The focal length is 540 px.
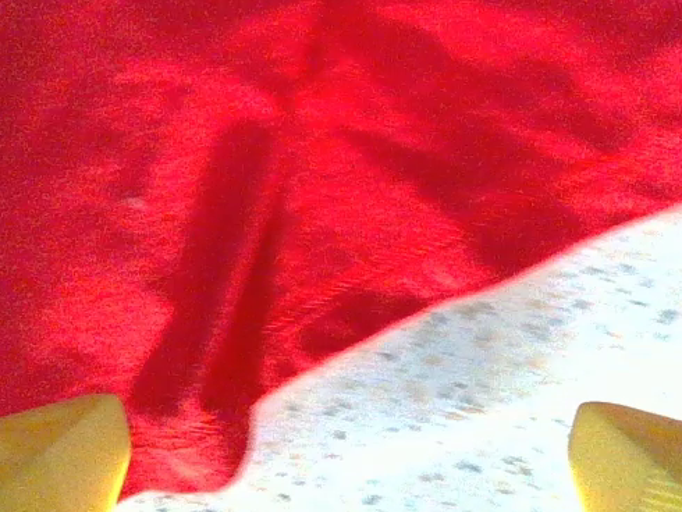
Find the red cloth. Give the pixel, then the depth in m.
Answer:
(312,106), 0.134 m

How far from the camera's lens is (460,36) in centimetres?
12.9

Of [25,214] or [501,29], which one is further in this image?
[25,214]

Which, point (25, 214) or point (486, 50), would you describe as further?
point (25, 214)

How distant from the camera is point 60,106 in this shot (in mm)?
145

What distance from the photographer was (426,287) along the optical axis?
13.9cm

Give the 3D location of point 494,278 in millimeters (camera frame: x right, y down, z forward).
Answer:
(39, 6, 137)

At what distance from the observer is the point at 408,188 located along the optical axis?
0.135 meters

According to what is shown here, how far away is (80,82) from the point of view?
143 mm

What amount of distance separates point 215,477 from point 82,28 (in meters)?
0.129

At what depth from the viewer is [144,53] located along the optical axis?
0.457 feet

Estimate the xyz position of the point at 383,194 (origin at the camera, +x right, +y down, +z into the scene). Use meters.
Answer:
(0.011, -0.016, 0.136)

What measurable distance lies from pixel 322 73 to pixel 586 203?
72mm

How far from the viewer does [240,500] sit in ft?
0.510

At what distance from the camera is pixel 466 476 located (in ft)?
0.478

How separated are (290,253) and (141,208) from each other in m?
0.042

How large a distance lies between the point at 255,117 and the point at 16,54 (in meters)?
0.072
